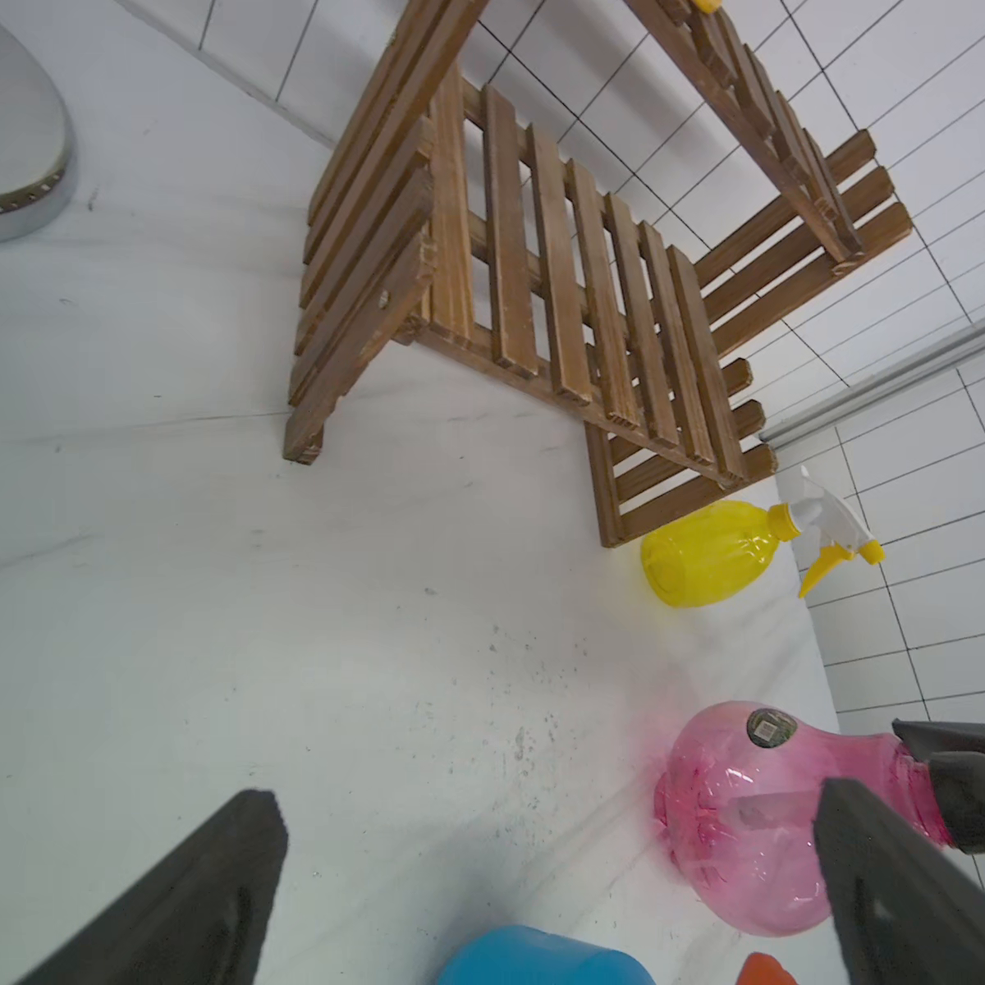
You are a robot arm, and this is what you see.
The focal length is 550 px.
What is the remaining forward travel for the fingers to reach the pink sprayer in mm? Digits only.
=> 139
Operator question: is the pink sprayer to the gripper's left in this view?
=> No
